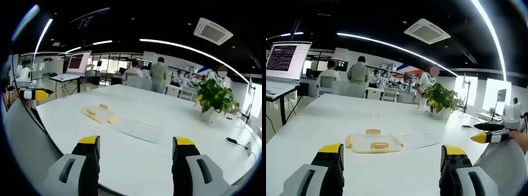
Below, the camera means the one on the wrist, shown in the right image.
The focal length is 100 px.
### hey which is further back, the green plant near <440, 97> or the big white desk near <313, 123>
the green plant

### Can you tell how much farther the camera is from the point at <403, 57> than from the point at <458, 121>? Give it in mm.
4736mm

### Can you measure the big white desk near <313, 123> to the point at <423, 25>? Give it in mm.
2801mm

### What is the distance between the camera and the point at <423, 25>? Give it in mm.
2044mm

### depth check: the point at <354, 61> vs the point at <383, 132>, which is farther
the point at <354, 61>

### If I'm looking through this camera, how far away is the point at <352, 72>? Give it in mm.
2404mm

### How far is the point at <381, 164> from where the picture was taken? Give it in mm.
239mm

